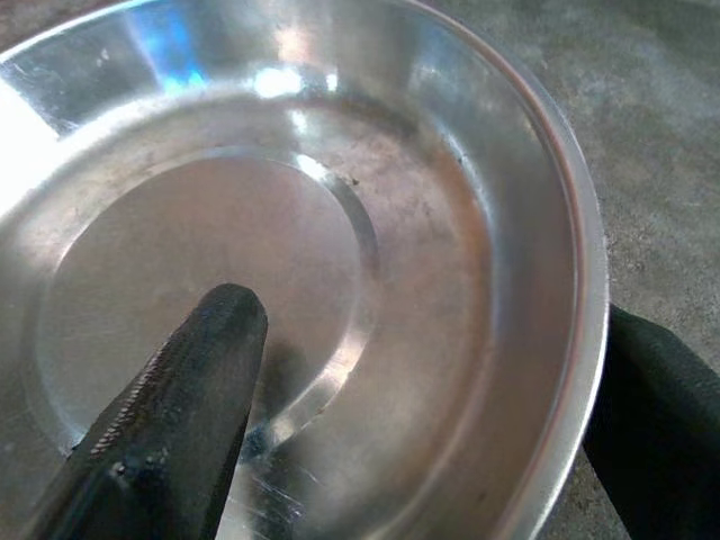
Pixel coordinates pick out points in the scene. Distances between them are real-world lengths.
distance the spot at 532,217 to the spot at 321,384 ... 6cm.
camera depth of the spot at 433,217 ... 13cm.
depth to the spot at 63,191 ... 15cm.
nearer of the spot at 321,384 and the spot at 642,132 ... The spot at 321,384.
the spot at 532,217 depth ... 10cm.
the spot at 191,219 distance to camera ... 14cm.
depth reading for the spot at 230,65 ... 15cm.
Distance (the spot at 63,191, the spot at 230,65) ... 7cm.
